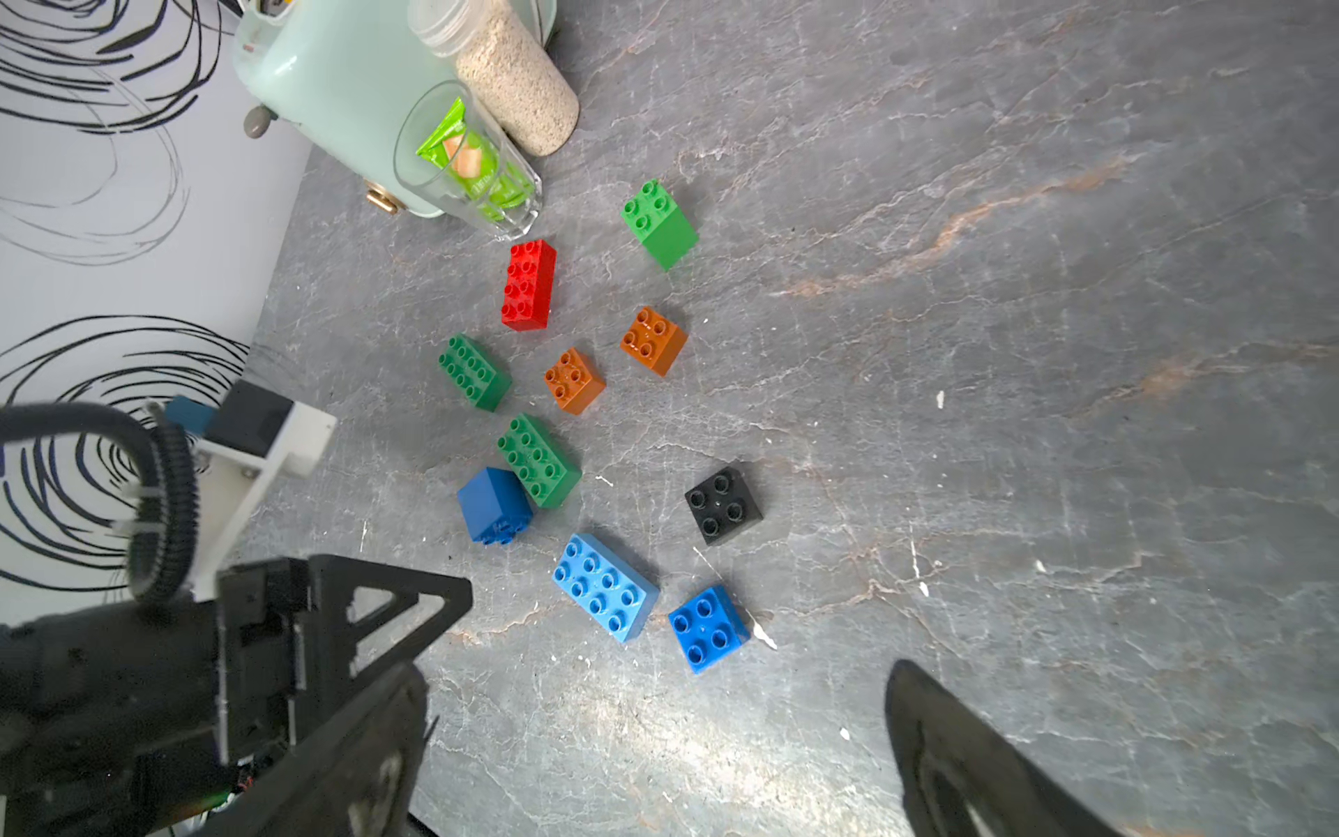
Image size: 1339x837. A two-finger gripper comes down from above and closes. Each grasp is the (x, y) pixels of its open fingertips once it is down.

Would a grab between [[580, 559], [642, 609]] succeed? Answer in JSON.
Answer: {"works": false, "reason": "too_narrow"}

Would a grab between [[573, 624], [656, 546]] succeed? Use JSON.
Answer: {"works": true}

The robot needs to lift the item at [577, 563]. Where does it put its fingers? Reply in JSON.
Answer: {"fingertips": [[589, 623], [629, 543]]}

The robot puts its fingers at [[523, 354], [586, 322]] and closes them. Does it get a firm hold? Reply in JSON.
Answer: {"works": false, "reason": "misses"}

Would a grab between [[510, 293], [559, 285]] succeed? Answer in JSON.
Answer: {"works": true}

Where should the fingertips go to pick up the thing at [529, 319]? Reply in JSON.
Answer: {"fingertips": [[505, 331], [554, 319]]}

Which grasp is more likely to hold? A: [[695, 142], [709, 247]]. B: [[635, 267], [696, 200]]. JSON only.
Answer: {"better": "B", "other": "slips"}

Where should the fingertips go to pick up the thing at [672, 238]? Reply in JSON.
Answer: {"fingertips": [[636, 261], [694, 203]]}

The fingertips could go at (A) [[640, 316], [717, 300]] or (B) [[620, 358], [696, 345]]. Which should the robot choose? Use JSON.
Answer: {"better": "B", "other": "slips"}

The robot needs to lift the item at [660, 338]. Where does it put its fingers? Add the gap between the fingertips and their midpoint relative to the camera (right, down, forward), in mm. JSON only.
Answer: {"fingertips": [[628, 319], [690, 370]], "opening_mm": 65, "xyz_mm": [2, -47, 321]}

